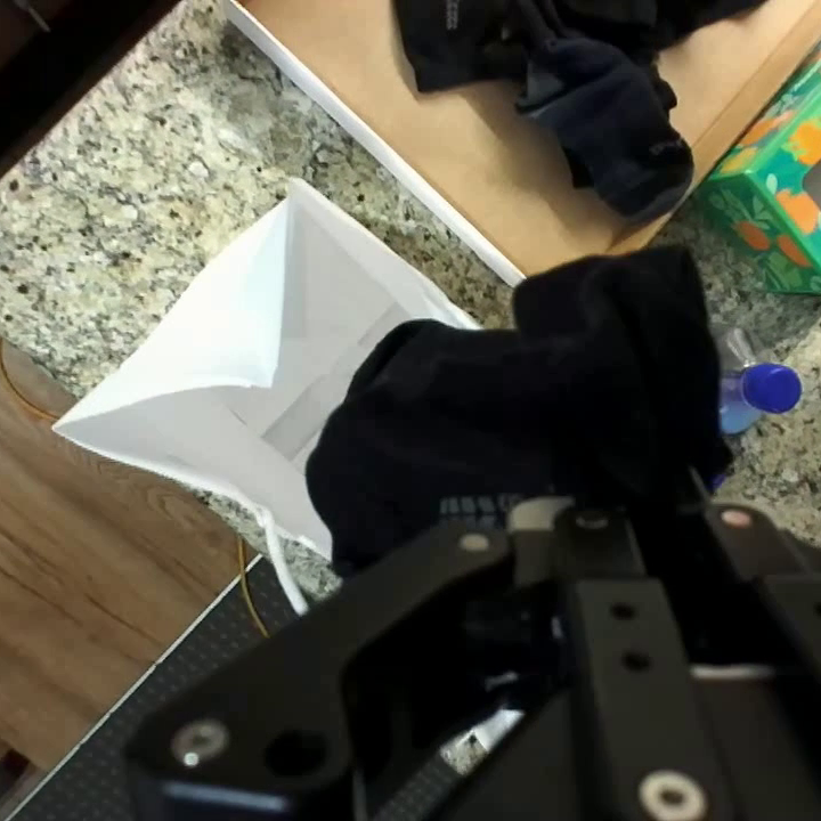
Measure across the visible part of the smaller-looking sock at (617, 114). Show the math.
True size ≈ 7.6 cm
Endpoints: (567, 154), (655, 86)
Size in pixels = √((655 - 567)² + (154 - 86)²) = 111 px
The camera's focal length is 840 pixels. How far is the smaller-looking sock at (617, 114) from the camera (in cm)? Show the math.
Depth = focal length · true size / size in pixels = 840 · 7.6 / 111 = 57.5 cm
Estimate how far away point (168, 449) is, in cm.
29.3
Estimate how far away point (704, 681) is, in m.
0.095
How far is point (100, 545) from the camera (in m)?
1.446
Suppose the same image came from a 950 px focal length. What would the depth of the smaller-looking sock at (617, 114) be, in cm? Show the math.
Depth = focal length · true size / size in pixels = 950 · 7.6 / 111 = 65.0 cm
